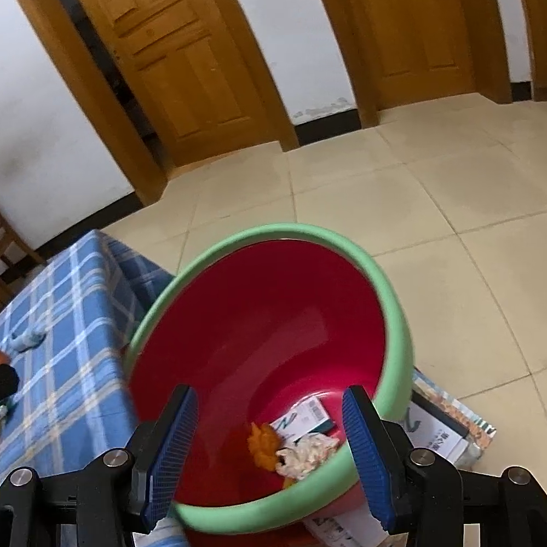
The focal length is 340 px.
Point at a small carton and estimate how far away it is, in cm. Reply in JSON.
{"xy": [308, 415], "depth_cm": 41.6}
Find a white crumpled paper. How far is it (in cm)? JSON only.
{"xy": [308, 453], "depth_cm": 35.9}
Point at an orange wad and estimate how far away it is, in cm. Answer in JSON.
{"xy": [263, 442], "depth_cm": 39.5}
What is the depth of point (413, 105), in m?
1.614
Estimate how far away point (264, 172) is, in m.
1.610
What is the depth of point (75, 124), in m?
1.462
